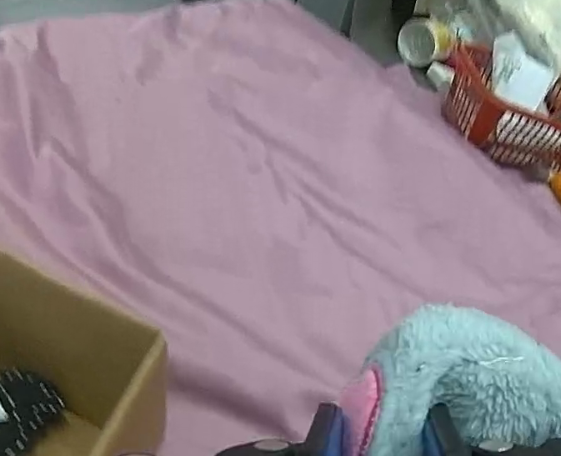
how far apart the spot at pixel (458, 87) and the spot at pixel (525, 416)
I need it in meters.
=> They're about 0.568 meters apart.
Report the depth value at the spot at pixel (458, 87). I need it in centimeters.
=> Around 64.8 centimeters.
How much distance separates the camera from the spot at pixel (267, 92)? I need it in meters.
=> Roughly 0.544 meters.
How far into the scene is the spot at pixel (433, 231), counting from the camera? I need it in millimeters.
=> Maybe 487 millimeters.
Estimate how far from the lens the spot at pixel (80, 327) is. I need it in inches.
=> Estimated at 10.0 inches.
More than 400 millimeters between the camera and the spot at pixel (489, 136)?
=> yes
